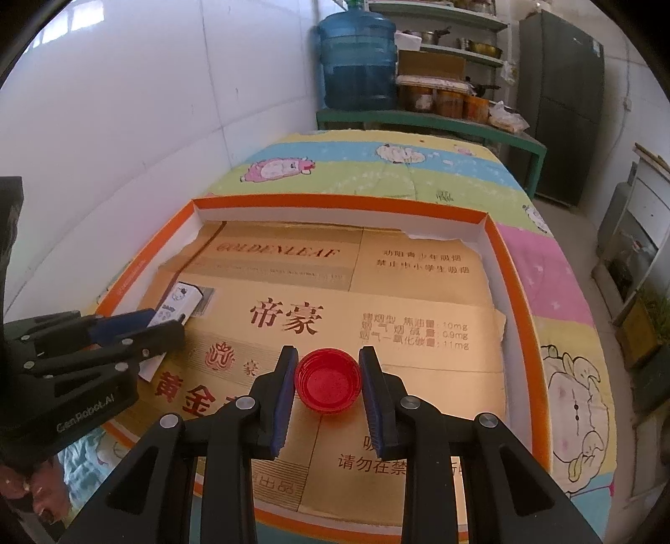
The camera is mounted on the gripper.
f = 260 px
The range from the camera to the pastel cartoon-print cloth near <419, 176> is 12.5 in.
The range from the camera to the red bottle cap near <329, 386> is 4.2 in.
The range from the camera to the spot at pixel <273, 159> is 16.2 in.
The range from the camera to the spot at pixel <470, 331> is 5.7 in.
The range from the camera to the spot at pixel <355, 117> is 28.3 in.
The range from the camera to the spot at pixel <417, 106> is 26.9 in.
